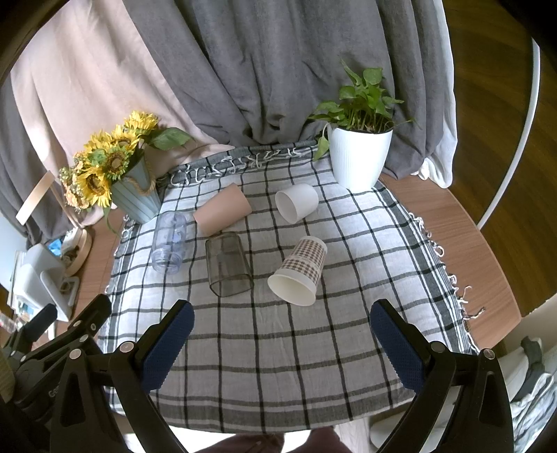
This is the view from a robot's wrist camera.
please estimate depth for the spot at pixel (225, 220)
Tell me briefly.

Roughly 16.4in.

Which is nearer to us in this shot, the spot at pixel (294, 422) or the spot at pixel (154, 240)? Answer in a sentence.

The spot at pixel (294, 422) sits closer.

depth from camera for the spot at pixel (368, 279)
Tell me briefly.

Estimated at 13.1in.

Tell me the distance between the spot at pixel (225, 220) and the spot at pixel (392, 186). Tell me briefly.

About 15.9in.

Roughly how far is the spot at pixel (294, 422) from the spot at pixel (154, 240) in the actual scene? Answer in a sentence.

I get 18.4in.

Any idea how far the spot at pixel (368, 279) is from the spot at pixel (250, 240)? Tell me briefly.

Straight line: 9.1in.

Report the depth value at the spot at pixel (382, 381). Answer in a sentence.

I'd say 9.0in.

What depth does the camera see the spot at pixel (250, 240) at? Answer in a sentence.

That's 16.4in.

